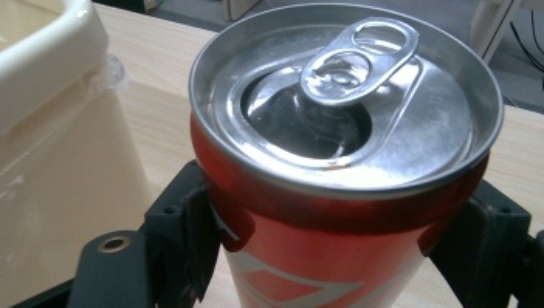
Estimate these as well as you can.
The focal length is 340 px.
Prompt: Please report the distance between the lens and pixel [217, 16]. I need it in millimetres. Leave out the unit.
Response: 1739

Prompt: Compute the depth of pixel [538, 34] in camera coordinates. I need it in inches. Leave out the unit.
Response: 64.7

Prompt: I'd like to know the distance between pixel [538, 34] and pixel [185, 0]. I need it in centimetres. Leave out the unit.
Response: 186.3

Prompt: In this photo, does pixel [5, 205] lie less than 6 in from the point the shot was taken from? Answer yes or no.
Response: yes

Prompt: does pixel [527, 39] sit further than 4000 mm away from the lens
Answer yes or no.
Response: no

